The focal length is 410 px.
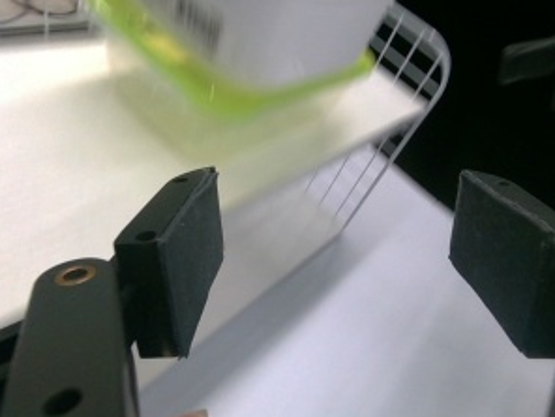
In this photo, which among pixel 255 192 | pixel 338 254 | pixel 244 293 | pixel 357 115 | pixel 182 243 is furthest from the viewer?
pixel 338 254

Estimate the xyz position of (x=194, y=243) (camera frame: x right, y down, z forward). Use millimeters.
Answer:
(-18, 8, 92)

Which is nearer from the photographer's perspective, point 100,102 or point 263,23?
point 263,23

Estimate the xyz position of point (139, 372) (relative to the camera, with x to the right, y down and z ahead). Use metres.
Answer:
(-0.107, 0.128, 0.326)

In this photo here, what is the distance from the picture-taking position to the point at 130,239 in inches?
3.06

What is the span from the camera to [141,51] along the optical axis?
0.634 feet

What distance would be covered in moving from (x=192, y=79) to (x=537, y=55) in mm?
235

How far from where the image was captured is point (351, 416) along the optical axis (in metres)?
0.36

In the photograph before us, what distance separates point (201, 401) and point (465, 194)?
30.3 centimetres

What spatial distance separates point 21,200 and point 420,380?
1.283ft

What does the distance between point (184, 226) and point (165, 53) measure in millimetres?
135

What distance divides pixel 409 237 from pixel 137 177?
0.44 metres

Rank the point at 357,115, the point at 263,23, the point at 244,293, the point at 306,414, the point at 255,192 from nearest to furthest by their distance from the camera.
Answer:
the point at 263,23, the point at 255,192, the point at 357,115, the point at 306,414, the point at 244,293

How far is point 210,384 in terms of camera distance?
34.5 cm

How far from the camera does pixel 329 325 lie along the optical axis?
1.377ft

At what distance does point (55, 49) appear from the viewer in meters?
0.25

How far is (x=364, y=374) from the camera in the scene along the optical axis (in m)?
0.40

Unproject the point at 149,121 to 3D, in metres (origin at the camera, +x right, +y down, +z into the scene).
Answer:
(-0.069, -0.047, 0.228)

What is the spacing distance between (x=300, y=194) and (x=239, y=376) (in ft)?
0.83

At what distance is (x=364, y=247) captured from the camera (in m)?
0.51

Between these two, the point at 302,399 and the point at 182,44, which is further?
the point at 302,399

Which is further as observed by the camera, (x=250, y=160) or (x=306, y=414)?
(x=306, y=414)

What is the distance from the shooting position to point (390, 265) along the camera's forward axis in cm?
50.6
